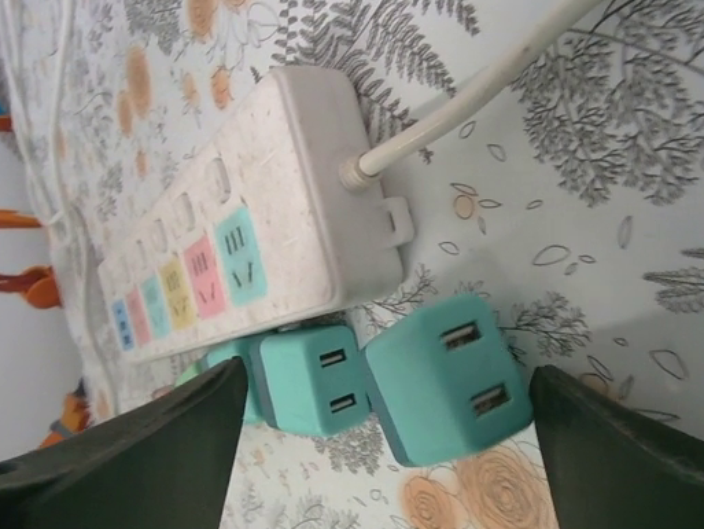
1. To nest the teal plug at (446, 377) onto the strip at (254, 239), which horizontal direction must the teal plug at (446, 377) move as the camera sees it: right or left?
left
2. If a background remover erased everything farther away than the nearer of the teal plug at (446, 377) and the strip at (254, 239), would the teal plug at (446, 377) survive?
yes
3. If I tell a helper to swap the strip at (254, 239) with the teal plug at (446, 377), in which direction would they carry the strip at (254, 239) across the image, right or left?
right
